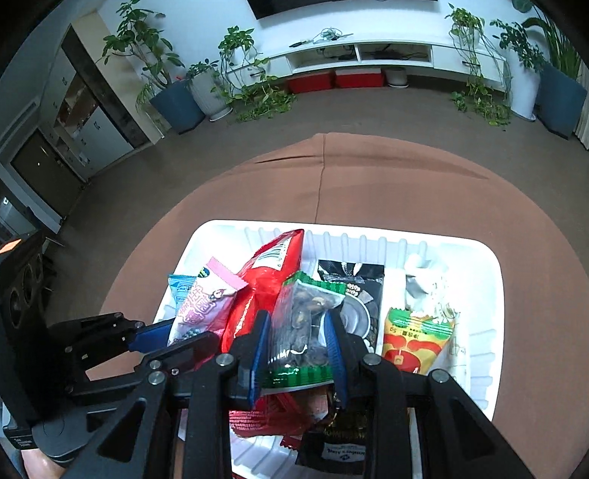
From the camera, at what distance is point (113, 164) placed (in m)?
2.572

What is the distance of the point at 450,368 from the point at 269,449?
12.7 centimetres

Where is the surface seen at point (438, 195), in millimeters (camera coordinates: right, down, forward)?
(136, -44, 189)

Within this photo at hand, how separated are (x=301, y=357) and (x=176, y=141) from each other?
2.297 m

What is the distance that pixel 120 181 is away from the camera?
2.014 metres

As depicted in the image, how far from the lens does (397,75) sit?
1161 mm

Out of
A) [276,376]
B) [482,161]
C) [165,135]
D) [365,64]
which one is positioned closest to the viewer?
[276,376]

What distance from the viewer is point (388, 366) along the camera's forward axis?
0.220 ft

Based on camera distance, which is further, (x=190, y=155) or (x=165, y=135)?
(x=165, y=135)

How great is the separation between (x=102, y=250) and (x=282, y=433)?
2039mm

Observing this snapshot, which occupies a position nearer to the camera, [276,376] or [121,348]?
[276,376]

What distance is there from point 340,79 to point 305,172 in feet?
4.997

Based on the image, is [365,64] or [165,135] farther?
[165,135]

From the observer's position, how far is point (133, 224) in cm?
135.8

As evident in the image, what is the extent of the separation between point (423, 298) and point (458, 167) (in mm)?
174

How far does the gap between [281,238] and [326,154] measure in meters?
0.144

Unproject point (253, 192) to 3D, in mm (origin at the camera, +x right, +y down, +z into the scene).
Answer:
(-49, -56, 268)

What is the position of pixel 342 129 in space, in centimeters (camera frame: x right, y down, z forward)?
(24.6, -57.4, 109.5)

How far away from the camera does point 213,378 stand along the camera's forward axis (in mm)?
62

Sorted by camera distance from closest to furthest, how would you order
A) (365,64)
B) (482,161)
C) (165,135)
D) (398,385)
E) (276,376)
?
(398,385)
(276,376)
(482,161)
(365,64)
(165,135)

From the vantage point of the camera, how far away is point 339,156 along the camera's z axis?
0.251 meters

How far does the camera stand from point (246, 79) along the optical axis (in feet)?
4.575

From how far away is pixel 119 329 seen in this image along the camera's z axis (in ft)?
0.412
